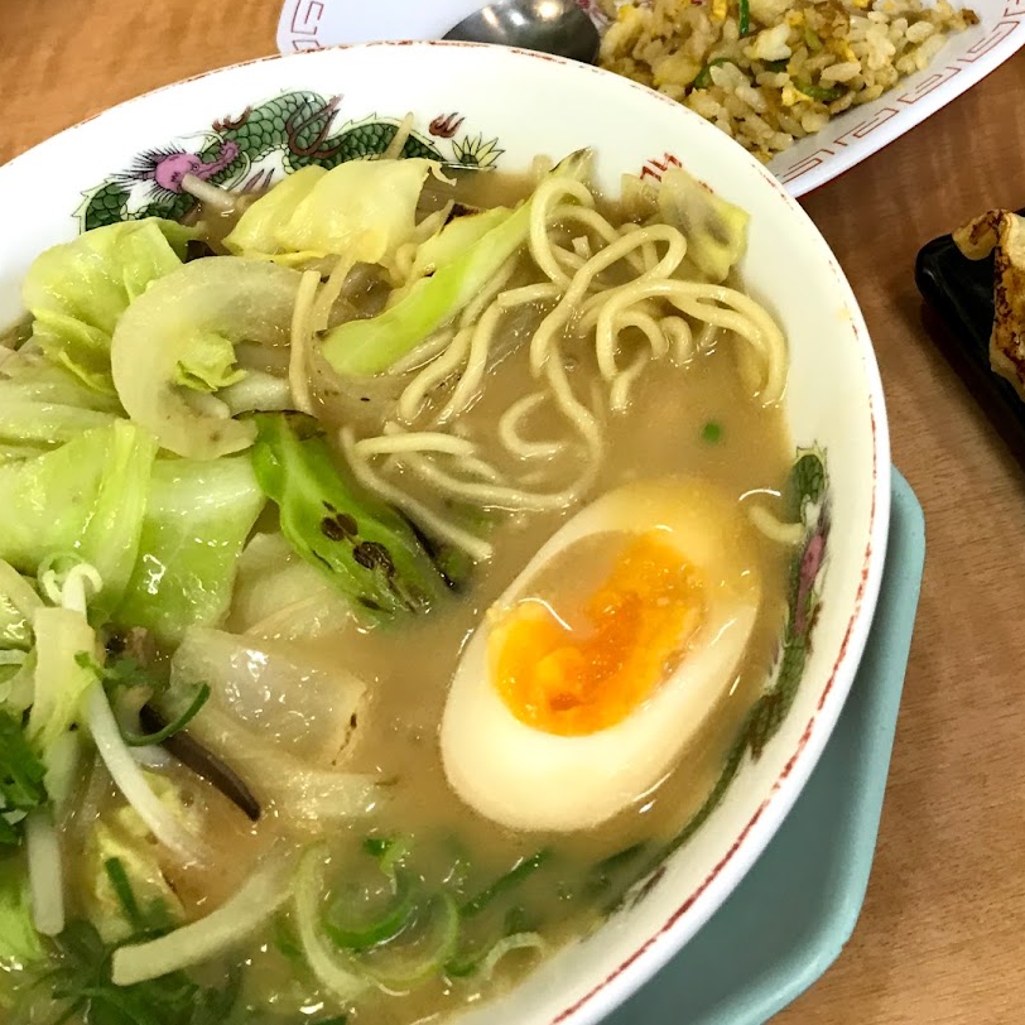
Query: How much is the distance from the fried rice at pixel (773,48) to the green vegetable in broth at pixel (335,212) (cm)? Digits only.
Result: 10.4
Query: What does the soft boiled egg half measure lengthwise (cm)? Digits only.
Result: 5.8
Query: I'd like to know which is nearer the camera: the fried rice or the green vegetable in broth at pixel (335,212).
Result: green vegetable in broth
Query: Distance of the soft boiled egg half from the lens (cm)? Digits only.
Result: 20.8
